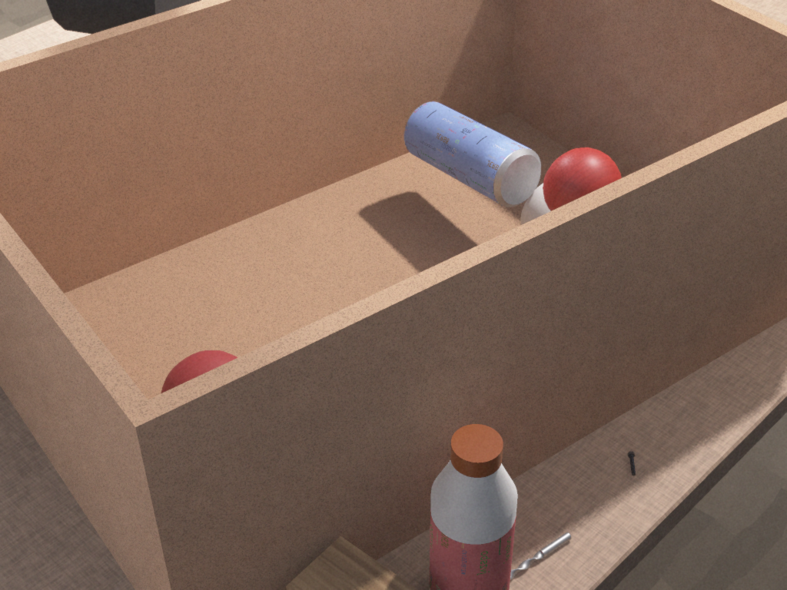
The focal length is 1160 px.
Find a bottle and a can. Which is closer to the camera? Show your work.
Bottle: at (473, 515), depth ~ 67.7 cm
Can: at (473, 154), depth ~ 99.0 cm
Comparison: 67.7 < 99.0
Closer to the camera: bottle
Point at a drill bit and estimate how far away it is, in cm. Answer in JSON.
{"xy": [542, 553], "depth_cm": 78.6}
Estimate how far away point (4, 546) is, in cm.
80.0
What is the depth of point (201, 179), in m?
1.026
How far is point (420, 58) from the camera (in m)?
1.107
